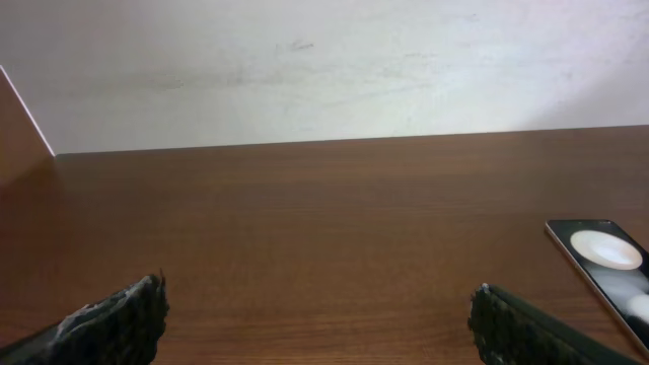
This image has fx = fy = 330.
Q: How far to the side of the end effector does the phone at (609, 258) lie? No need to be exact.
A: Should be 28 centimeters to the right.
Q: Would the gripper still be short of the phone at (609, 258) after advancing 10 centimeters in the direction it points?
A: Yes.
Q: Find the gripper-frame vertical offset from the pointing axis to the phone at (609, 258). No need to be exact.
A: The gripper should go 13 centimeters down.
